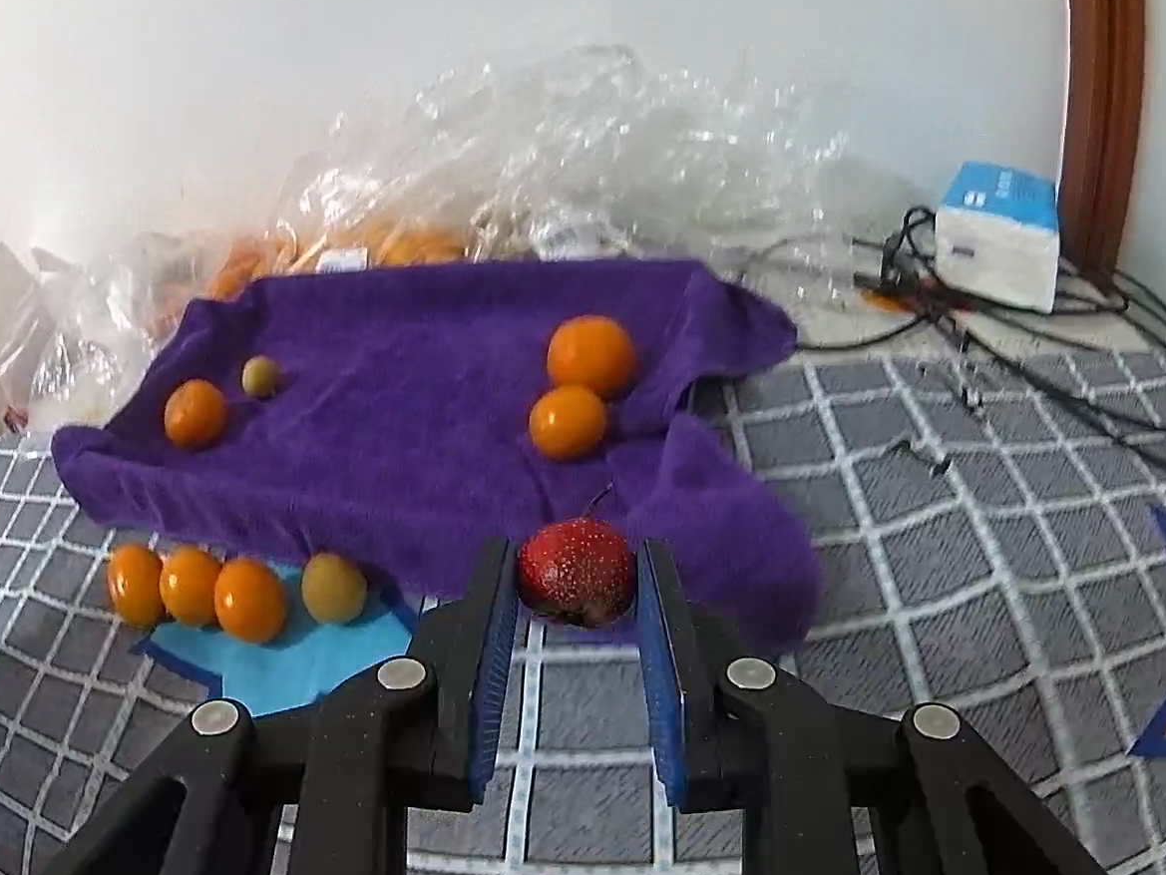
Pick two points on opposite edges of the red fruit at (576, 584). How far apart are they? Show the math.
Actual size ~ 2.0 cm
Opposite edges: (576, 519), (576, 625)
Size in the image = 625 - 519 = 106 px
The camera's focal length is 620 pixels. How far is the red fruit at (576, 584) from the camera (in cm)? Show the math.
Distance = focal length * actual size / size in the image = 620 * 2.0 / 106 = 11.7 cm
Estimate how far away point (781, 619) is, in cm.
18.4
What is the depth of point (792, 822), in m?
0.049
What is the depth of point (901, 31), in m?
0.372
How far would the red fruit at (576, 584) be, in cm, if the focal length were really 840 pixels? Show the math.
Distance = focal length * actual size / size in the image = 840 * 2.0 / 106 = 15.8 cm
